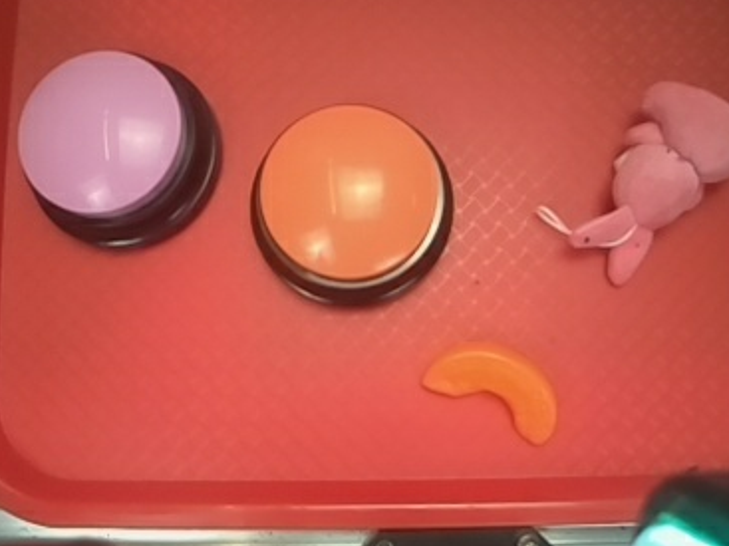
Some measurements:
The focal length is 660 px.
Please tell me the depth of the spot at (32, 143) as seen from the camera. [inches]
11.0 inches
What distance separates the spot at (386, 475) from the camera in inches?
11.1 inches
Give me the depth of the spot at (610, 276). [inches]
11.4 inches
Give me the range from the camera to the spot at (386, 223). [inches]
10.5 inches
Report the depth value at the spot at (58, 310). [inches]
11.8 inches
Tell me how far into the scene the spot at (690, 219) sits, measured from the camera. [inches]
11.7 inches
